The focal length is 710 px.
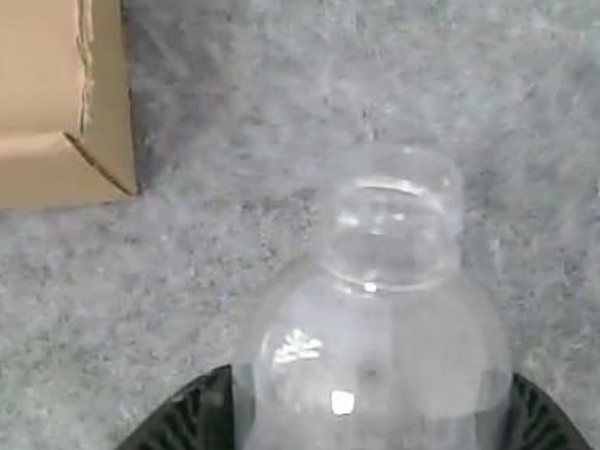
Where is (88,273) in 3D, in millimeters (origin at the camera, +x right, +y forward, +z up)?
(-61, 217, -14)

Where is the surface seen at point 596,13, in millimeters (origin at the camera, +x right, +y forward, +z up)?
(93, 223, 67)

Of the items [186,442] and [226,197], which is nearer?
[186,442]

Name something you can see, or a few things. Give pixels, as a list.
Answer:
- uncapped bottle [388, 306]

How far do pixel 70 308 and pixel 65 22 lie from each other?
87mm

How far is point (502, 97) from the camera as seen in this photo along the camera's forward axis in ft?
0.719

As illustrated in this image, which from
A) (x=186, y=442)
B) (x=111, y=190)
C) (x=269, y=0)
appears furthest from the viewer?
(x=269, y=0)

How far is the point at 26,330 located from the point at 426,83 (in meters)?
0.139

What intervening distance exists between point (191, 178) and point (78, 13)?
59 mm

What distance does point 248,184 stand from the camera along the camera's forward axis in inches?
8.63

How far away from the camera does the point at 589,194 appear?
21.1 centimetres

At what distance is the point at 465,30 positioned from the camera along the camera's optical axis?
22.4 centimetres

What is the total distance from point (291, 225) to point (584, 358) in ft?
0.314

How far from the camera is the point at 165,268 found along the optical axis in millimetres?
216

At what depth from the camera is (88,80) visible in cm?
17.2

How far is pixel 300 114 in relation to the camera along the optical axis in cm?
22.2

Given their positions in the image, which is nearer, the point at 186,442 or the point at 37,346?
the point at 186,442

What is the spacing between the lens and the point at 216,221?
0.714 feet
